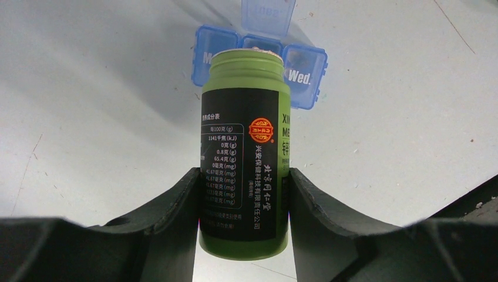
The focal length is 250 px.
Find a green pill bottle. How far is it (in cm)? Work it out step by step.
Pixel: (246, 91)
Edges: (243, 260), (247, 49)
Apparent span = sqrt((247 - 243)^2 + (260 - 49)^2) = 211 px
Real span ≈ 10.1 cm
Depth = focal length * real span / apparent span = 250 * 10.1 / 211 = 12.0 cm
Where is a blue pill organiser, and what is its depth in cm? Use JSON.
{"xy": [266, 14], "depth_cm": 17.1}
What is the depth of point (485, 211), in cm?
21.0
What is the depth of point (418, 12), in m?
0.161
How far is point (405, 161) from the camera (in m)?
0.203
